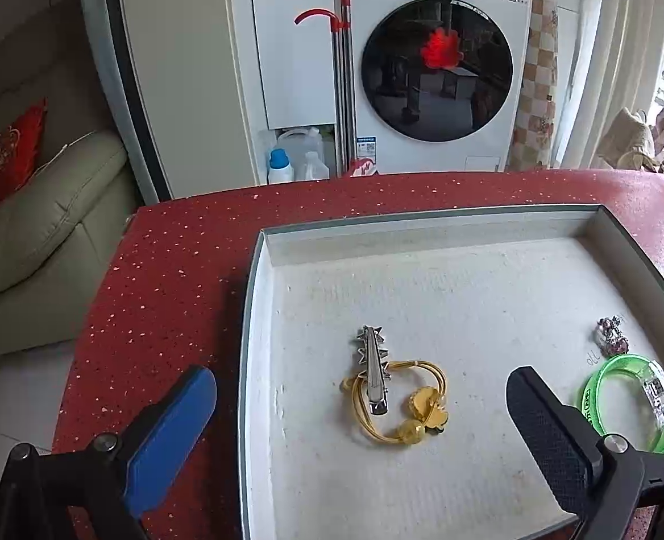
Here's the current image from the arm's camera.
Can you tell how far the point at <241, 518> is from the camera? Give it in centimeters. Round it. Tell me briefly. 11 centimetres or so.
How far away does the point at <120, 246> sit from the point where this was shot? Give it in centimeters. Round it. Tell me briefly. Roughly 30 centimetres from the viewpoint.
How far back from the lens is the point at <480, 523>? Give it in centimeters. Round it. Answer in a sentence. I'd estimate 13 centimetres.
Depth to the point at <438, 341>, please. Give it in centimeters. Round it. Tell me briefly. Estimated at 20 centimetres.
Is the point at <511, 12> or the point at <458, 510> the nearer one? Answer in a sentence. The point at <458, 510> is the nearer one.
